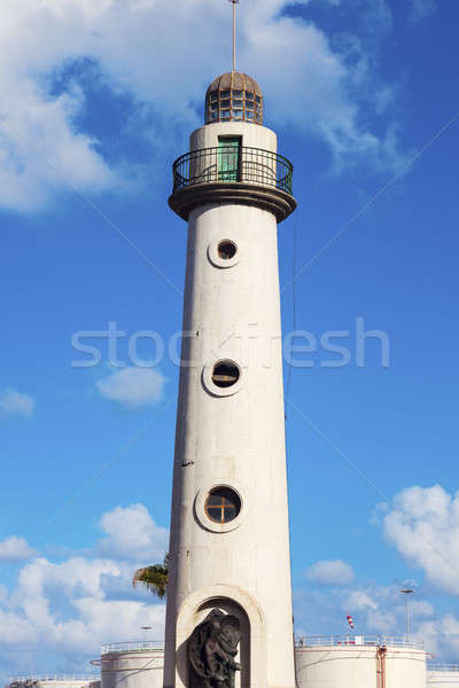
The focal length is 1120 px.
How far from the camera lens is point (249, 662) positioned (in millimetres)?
31344

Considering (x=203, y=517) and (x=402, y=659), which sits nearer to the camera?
(x=203, y=517)

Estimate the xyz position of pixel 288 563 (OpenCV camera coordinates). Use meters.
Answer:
(1.73, 6.44, 32.97)

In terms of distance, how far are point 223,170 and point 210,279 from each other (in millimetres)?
3724

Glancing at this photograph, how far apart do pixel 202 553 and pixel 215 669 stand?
3310 millimetres

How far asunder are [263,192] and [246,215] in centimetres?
90

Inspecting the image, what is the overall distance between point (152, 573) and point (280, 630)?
65.8 ft

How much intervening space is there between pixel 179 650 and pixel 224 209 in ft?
44.3

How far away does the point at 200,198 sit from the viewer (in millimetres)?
35594

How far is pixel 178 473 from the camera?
33.5m

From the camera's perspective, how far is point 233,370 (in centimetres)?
3409

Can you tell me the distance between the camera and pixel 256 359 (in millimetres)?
34188

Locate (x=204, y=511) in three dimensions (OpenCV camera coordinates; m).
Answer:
(-0.71, 4.87, 32.56)

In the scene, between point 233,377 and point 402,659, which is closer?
point 233,377

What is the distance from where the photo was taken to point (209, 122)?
37062mm

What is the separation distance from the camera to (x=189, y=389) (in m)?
34.1

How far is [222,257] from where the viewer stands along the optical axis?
116 feet

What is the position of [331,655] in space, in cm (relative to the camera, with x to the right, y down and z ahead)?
(439, 1346, 4859)

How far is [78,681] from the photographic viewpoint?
65188mm

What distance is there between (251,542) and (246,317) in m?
6.90

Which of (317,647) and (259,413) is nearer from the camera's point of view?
(259,413)
